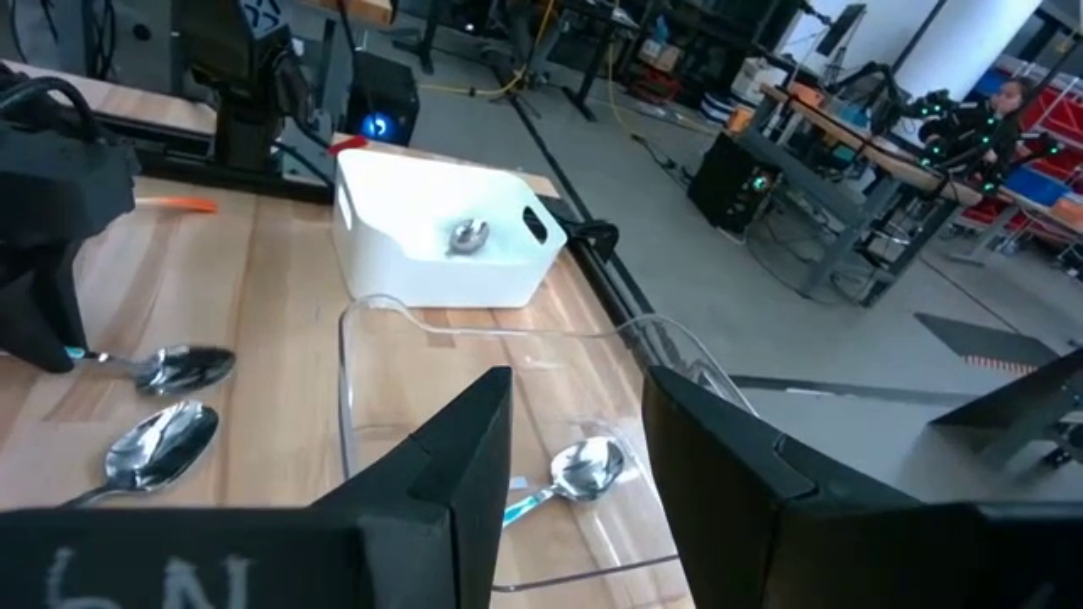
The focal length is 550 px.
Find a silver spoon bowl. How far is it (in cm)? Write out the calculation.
Position in the image: (156, 450)
Opposite edges: (121, 436), (160, 488)
Apparent span = √((160 − 121)² + (488 − 436)²) = 65 px
True span ≈ 3.5 cm
Distance from the camera = focal length × true span ÷ apparent span = 550 × 3.5 ÷ 65 = 29.6 cm
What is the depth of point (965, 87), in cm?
346.6
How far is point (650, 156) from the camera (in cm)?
433.1
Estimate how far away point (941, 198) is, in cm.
299.3
